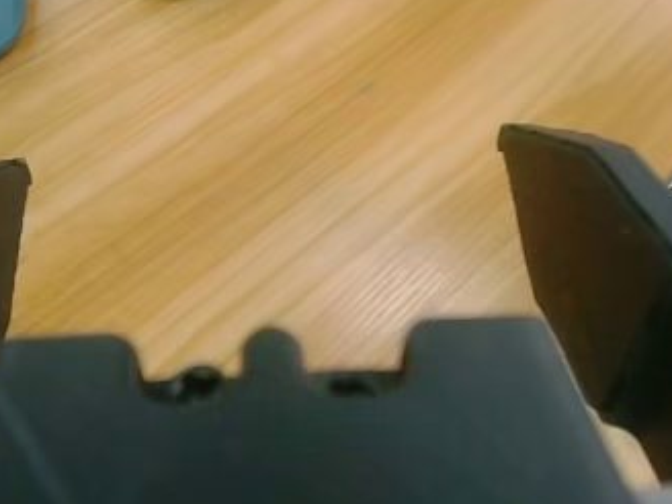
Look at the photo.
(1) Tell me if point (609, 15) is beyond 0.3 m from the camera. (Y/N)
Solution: Y
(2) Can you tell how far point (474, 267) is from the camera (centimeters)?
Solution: 35.8
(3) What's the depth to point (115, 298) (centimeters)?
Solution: 30.6
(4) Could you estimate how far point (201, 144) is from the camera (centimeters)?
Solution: 34.3
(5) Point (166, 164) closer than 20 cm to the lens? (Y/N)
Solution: N
